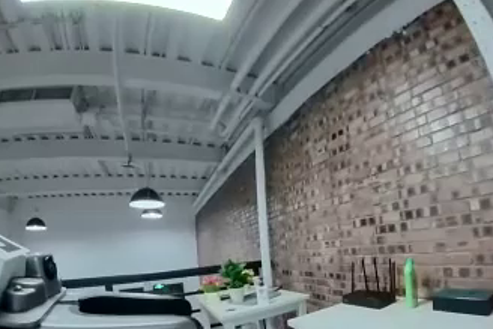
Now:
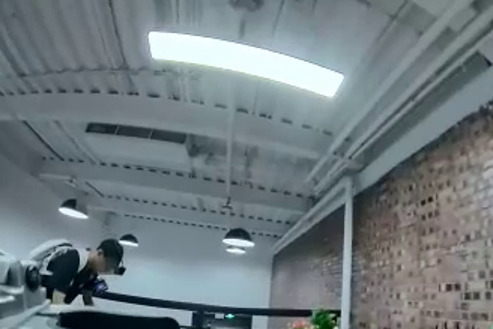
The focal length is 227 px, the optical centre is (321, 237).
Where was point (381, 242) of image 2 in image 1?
[294, 184]
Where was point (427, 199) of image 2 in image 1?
[337, 132]
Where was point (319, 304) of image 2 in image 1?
[243, 257]
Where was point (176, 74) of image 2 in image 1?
[56, 19]
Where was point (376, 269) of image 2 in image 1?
[292, 213]
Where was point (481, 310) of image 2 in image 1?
[398, 242]
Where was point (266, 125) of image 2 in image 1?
[160, 65]
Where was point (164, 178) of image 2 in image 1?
[59, 144]
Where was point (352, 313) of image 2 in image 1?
[273, 261]
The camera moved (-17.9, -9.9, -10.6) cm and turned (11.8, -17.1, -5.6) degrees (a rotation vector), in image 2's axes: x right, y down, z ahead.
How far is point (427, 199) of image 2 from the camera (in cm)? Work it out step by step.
In image 1: (337, 132)
Lens distortion: too large to triangulate
Depth by eye ≈ 165.3 cm
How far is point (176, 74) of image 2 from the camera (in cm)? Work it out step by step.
In image 1: (56, 19)
Lens distortion: too large to triangulate
Depth by eye ≈ 158.8 cm
